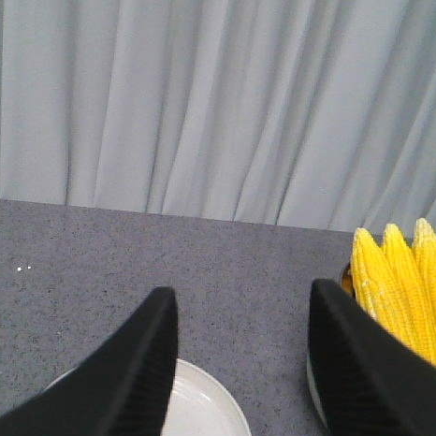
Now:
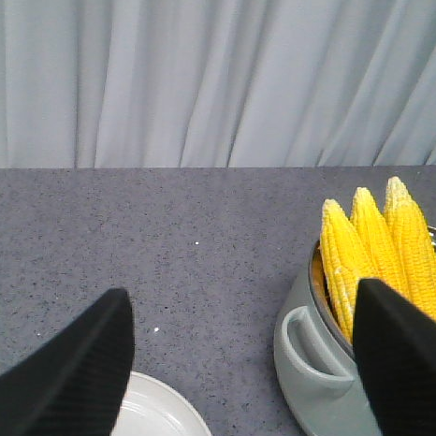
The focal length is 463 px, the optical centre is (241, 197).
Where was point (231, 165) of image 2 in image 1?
[279, 223]
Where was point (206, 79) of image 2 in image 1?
[262, 143]
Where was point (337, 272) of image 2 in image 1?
[364, 284]
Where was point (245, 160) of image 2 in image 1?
[292, 219]
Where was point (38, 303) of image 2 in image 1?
[107, 306]
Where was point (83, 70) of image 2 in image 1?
[163, 130]
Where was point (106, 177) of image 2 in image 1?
[170, 221]
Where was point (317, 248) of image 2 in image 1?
[348, 270]
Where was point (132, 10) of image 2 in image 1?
[207, 84]
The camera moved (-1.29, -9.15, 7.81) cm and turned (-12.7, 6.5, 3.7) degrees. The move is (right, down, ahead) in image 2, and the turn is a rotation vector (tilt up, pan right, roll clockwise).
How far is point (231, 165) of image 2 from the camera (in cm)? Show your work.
Match in image 1: (279, 223)
Lens distortion: small
Without the rotation = (279, 223) rotated by (12.7, -6.5, -3.7) degrees = (225, 119)
Parallax in y = 119 - 165 = -46 px
Pixels from centre = 119 - 197 = -78 px
Depth = (focal length * move down - pixels from centre * move ahead) / parallax = (463 * (-9.15) - (-78) * 7.81) / (-46) = (-4236.45 - (-609.18)) / (-46) = -3627.27 / (-46) = 78.9 cm
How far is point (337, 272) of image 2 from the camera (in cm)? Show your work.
Match in image 1: (364, 284)
Lens distortion: small
Without the rotation = (364, 284) rotated by (12.7, -6.5, -3.7) degrees = (310, 173)
Parallax in y = 173 - 272 = -99 px
Pixels from centre = 173 - 197 = -24 px
Depth = (focal length * move down - pixels from centre * move ahead) / parallax = (463 * (-9.15) - (-24) * 7.81) / (-99) = (-4236.45 - (-187.44)) / (-99) = -4049.01 / (-99) = 40.9 cm
